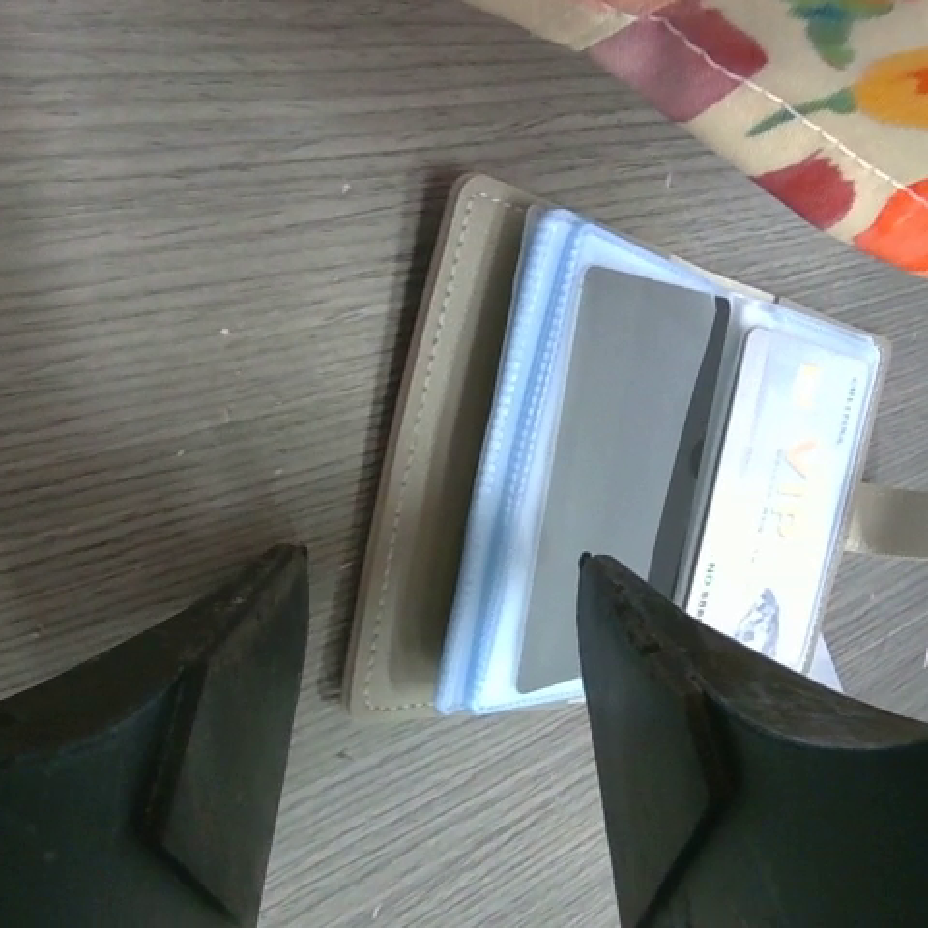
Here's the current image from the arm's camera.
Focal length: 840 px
If the white card seen at (774, 522) tows the black card seen at (617, 464) behind it, which way is the pair heading in the image, right or left? Return JSON. Answer: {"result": "right"}
To keep the white card seen at (774, 522) from colliding with the black card seen at (617, 464), which sideways direction in the image should it not be moved, left or right? Return JSON. Answer: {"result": "left"}
